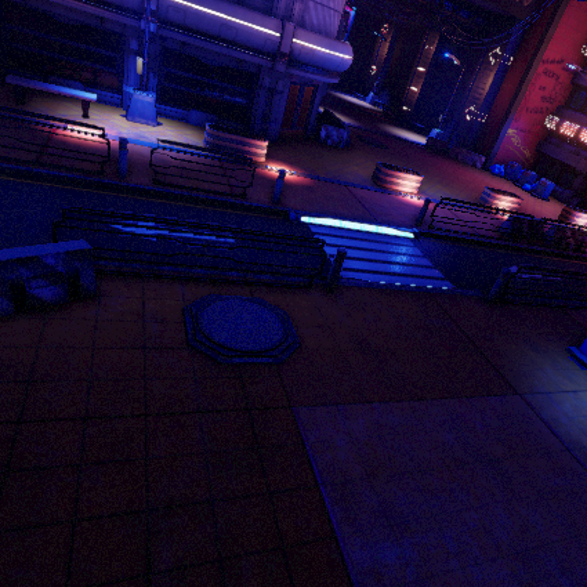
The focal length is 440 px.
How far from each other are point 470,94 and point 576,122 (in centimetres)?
781

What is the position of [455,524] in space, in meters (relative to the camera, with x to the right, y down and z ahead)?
(2.21, 3.15, 5.67)

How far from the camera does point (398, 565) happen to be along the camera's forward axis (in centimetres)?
504

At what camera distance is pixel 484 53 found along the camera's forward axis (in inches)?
1226

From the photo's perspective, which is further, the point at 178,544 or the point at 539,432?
the point at 539,432

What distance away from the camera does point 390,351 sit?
8.80 metres

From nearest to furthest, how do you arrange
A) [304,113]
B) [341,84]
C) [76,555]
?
[76,555] → [304,113] → [341,84]

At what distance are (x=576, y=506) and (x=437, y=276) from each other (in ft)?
25.5

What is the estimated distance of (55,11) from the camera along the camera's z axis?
54.9ft

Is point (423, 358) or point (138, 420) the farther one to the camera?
point (423, 358)

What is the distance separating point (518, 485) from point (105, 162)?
12.1 metres

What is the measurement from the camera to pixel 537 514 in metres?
6.09

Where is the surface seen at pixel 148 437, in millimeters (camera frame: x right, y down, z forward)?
(-1825, 1867, 5876)

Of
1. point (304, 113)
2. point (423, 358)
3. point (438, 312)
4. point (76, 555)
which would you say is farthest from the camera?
point (304, 113)

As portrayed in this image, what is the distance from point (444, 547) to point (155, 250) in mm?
8169

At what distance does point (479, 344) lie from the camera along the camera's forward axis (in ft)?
32.5

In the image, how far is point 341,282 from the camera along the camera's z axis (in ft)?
35.6

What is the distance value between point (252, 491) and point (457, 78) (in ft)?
125

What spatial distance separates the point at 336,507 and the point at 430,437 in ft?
7.42

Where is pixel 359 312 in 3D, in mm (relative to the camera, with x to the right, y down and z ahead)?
(1540, 454, 9807)

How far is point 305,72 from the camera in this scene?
19.0 metres

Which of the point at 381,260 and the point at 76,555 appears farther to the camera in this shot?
the point at 381,260

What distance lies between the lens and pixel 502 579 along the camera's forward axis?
5133 mm
